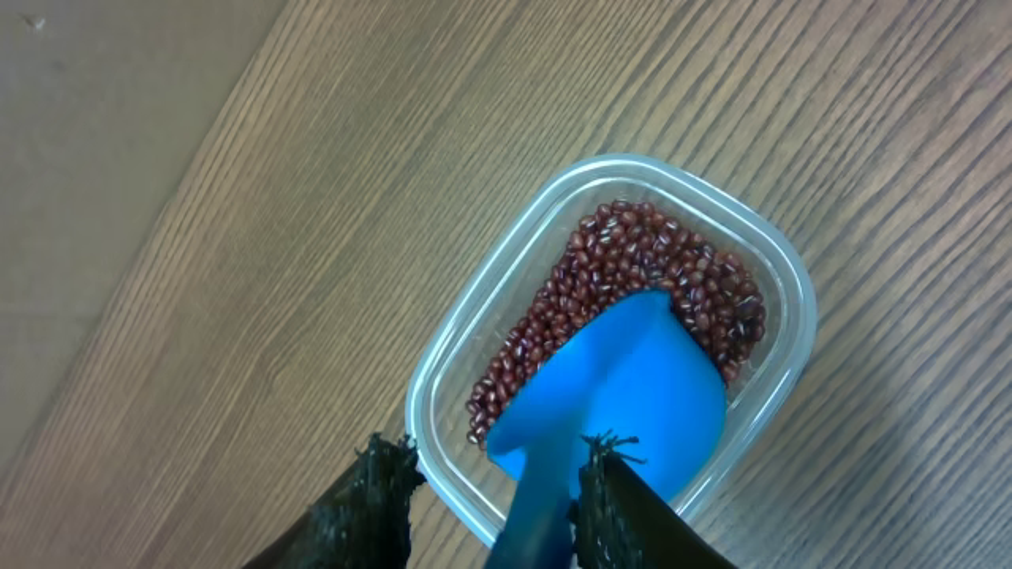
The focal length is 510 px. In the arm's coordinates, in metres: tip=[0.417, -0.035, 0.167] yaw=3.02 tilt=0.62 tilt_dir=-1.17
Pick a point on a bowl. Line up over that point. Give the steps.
Bowl: pixel (617, 176)
Spot straight below the gripper: (620, 384)
Gap right in the image ≈ 0.009 m
Gap up in the image ≈ 0.087 m
Image right, in the arm's axes = (cos(yaw), sin(yaw)) = (cos(3.02), sin(3.02)) = (-0.993, 0.121)
Image up, in the arm's axes = (-sin(yaw), cos(yaw)) = (-0.121, -0.993)
Move = gap right · image right + gap up · image up = 0.009 · (-0.993, 0.121) + 0.087 · (-0.121, -0.993) = (-0.019, -0.085) m
Goal = tip + move = (0.417, -0.035) + (-0.019, -0.085) = (0.398, -0.120) m
Length of the move = √((-0.019)² + (-0.085)²) = 0.087 m
Already lined up (within 0.02 m)? 0.087 ≥ 0.02, so no
